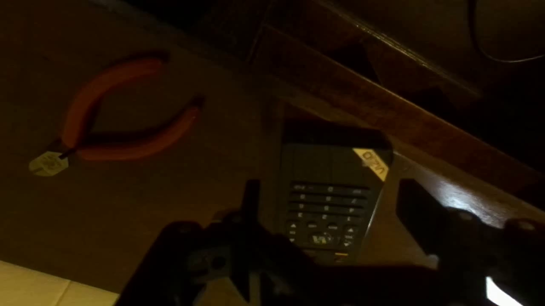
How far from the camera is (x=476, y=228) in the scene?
112mm

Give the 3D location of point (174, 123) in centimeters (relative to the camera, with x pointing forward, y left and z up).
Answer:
(16.7, 5.3, 1.7)

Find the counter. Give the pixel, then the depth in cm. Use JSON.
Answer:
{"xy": [128, 204], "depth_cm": 22.4}

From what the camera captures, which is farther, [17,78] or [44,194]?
[44,194]

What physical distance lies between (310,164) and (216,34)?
103 millimetres

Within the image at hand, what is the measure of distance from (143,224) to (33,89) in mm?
116

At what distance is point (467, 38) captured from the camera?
37.5 cm

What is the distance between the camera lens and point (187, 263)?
3.83 inches

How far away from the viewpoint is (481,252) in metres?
0.092

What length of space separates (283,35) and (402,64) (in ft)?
0.688

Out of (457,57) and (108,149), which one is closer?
(108,149)

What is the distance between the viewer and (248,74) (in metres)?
0.157

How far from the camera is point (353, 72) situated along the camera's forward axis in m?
0.268

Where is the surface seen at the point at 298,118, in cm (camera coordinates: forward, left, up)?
(16.9, -1.3, 2.0)

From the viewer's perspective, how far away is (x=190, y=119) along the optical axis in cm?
16.4

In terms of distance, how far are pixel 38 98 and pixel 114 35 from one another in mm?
64

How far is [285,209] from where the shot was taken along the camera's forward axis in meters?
0.177

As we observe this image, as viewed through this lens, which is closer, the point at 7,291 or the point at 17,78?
the point at 17,78
